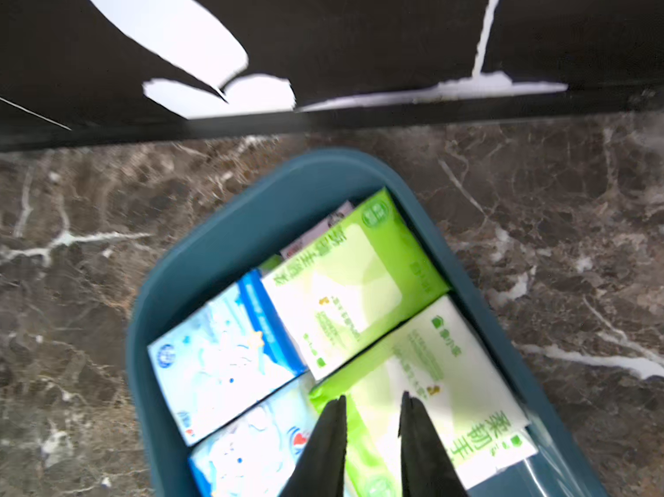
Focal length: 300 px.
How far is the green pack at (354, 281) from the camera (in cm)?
13.4
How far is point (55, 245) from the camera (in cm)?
27.5
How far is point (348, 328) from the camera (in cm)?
12.7
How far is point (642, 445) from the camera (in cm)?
14.3
